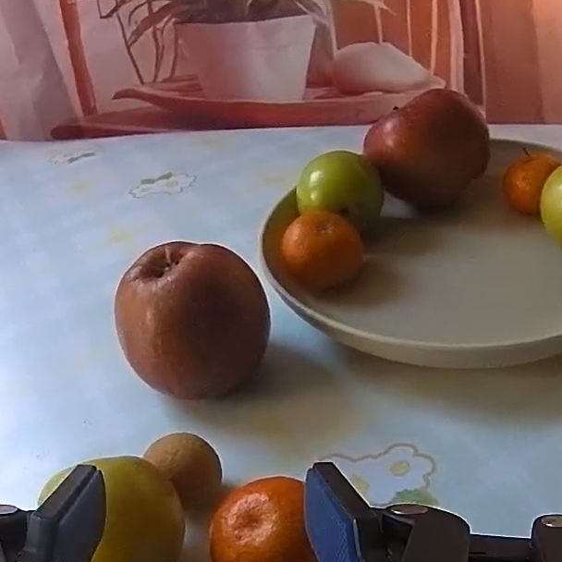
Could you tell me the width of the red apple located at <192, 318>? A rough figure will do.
6 centimetres.
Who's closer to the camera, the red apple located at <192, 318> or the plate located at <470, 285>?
The red apple.
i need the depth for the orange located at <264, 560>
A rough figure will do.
19 centimetres.
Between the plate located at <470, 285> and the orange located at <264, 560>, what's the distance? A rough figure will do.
18 centimetres.
